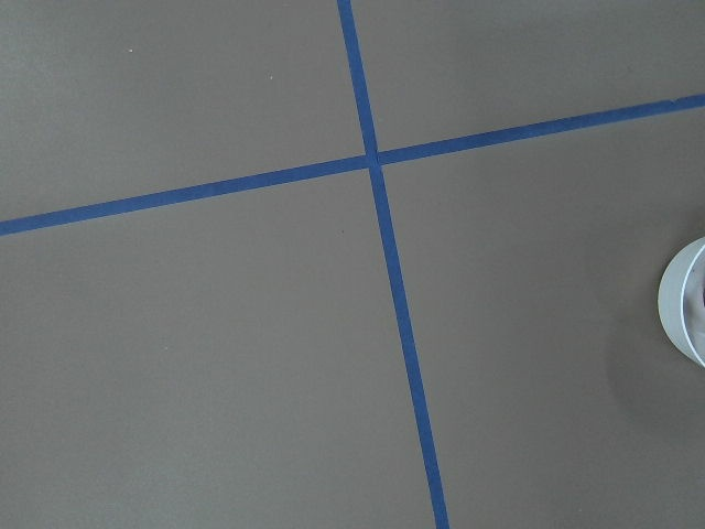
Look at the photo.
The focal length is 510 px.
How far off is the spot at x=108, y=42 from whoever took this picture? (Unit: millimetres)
377 millimetres

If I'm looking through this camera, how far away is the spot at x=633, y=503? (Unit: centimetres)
39.4 centimetres

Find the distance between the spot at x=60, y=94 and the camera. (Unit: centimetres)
37.7 centimetres

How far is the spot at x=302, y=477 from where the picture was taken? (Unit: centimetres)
38.7 centimetres

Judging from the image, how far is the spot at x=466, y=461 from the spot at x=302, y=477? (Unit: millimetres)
125 millimetres

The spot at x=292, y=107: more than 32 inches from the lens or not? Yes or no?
no

